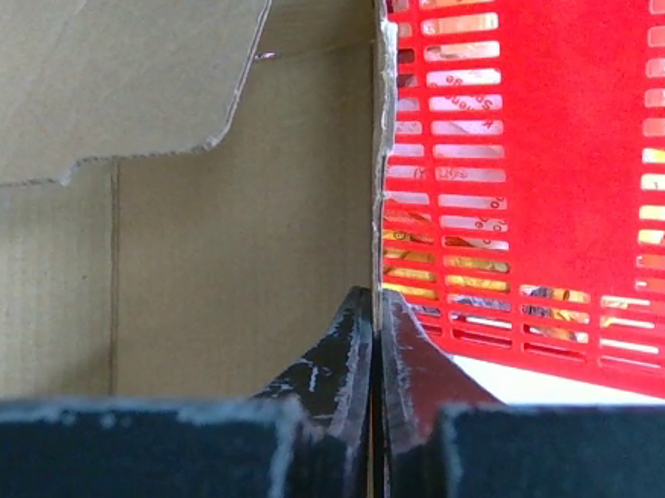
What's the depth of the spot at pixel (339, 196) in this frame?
16.4 centimetres
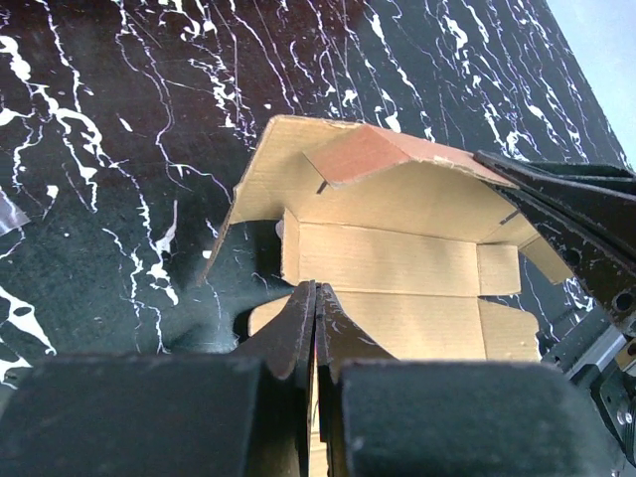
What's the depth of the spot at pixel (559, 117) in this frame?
50.3 centimetres
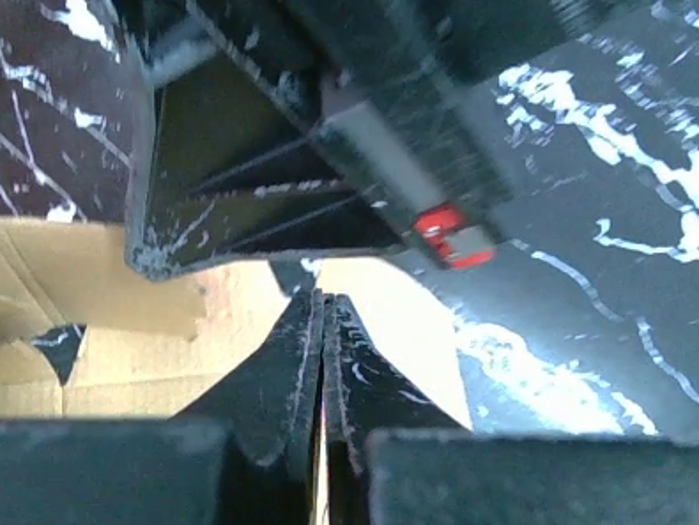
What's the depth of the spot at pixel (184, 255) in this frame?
17.0 centimetres
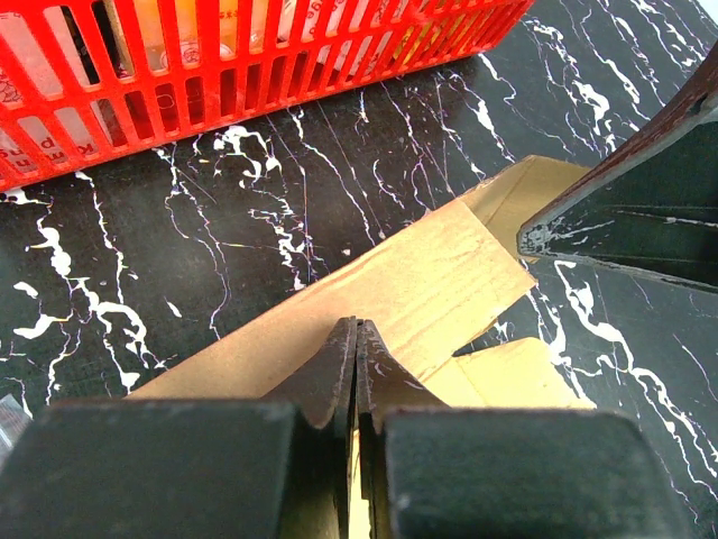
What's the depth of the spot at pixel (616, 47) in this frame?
42.6 centimetres
